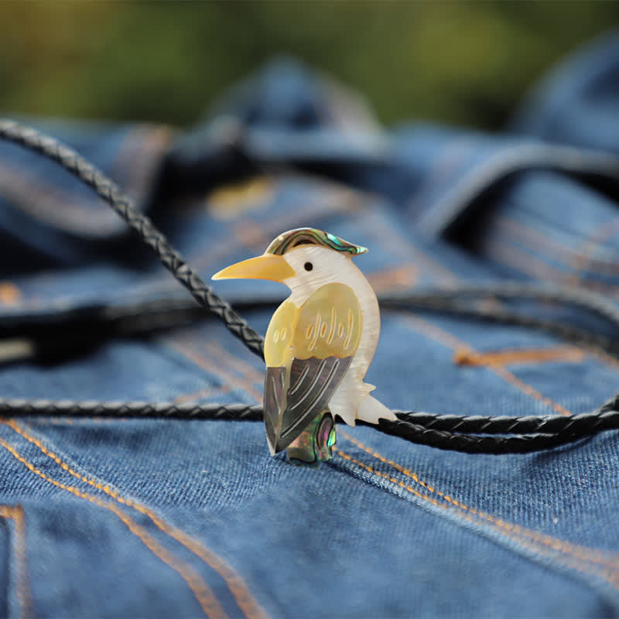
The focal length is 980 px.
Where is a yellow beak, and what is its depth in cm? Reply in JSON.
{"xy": [258, 269], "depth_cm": 18.7}
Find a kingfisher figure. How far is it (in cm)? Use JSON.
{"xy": [315, 341], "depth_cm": 18.4}
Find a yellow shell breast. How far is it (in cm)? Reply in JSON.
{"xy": [281, 335], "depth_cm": 18.5}
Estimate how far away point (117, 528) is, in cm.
18.1
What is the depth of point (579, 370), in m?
0.253
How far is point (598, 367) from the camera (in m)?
0.255
